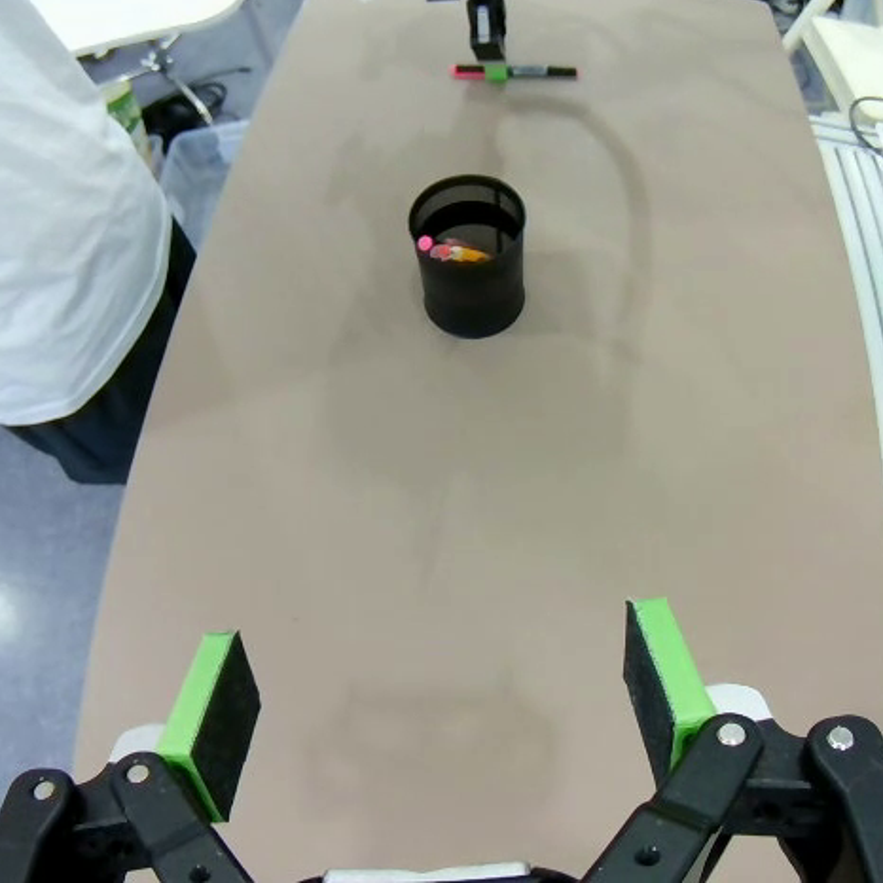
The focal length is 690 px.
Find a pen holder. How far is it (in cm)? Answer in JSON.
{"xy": [468, 218], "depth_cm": 50.5}
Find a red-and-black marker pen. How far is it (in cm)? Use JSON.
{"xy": [540, 69], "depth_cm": 64.6}
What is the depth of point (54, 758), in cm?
134.3
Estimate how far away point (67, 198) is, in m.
0.554
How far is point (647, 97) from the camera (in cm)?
62.7
